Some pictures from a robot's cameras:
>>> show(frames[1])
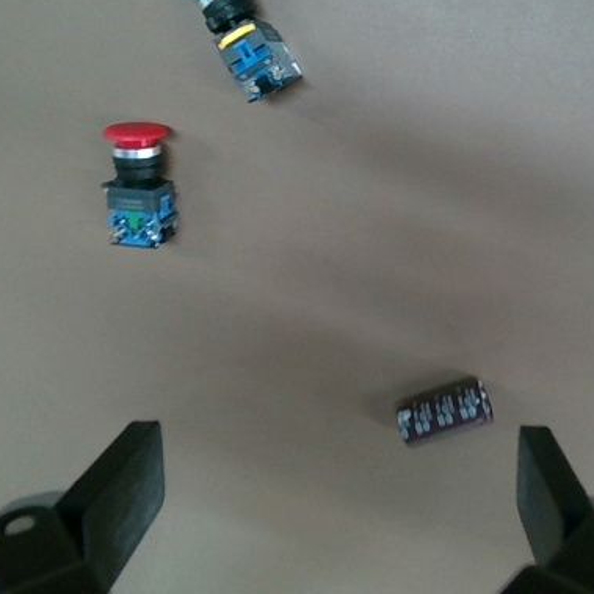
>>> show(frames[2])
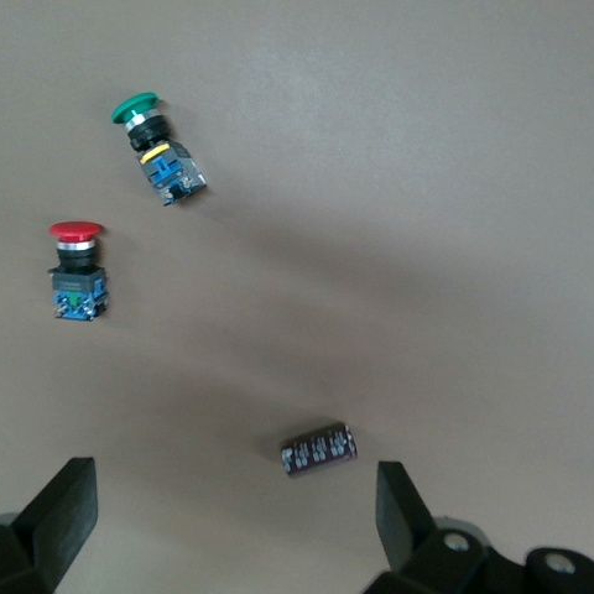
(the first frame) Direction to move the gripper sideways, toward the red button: left.
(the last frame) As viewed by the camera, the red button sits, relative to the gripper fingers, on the left.
